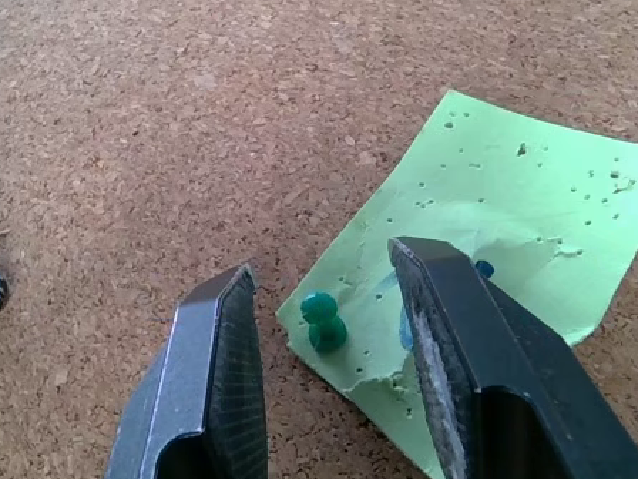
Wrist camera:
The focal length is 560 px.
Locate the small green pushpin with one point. x=321, y=322
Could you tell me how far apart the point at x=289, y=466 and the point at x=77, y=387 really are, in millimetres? 50
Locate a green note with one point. x=516, y=214
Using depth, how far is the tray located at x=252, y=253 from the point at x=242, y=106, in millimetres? not visible
